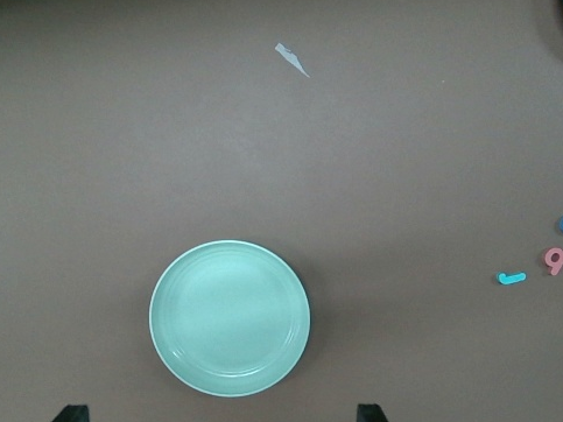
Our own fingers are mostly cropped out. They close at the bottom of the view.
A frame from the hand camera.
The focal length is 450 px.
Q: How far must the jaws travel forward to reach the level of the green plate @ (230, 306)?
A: 40.6 cm
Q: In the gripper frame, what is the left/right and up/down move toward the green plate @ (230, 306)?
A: left by 1.9 cm and down by 5.2 cm
